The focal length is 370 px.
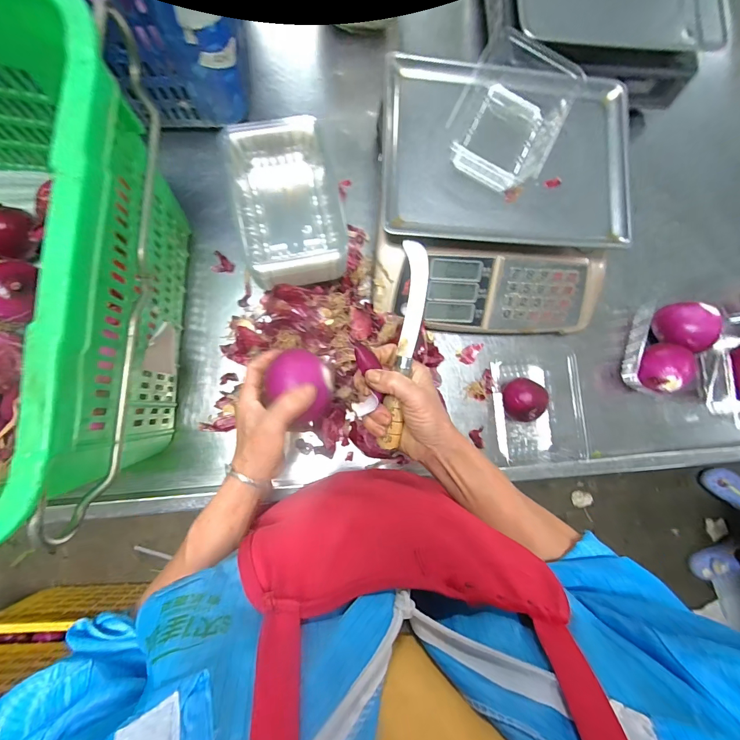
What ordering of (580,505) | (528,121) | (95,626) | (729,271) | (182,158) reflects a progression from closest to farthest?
(95,626)
(528,121)
(182,158)
(729,271)
(580,505)

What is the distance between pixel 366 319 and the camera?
1.678 ft

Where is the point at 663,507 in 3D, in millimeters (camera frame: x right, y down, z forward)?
(1130, 531, 1401)

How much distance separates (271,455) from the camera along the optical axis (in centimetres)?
34.9

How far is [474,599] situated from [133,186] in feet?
1.509

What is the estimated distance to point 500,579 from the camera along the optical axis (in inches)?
9.09

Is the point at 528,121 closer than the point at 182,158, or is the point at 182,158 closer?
the point at 528,121

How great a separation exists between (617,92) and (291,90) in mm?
472

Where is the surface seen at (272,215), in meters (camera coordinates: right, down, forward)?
(-0.135, -0.212, 0.507)

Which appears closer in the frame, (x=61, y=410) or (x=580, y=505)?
(x=61, y=410)

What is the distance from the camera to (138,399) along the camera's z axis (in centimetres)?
39.3

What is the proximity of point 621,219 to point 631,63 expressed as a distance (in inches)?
11.23

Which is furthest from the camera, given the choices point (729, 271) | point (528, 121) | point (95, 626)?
point (729, 271)

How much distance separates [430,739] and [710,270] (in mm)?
782

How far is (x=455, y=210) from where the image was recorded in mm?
480

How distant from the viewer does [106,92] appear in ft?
0.920

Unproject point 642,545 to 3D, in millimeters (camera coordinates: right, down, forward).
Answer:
(1028, 661, 1371)

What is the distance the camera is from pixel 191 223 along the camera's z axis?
1.831 feet

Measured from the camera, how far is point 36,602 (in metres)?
1.013

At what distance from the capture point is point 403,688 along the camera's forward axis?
17.3 centimetres

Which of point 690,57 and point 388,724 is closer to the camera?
point 388,724

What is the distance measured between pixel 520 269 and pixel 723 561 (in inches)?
63.86

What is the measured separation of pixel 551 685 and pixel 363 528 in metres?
0.133
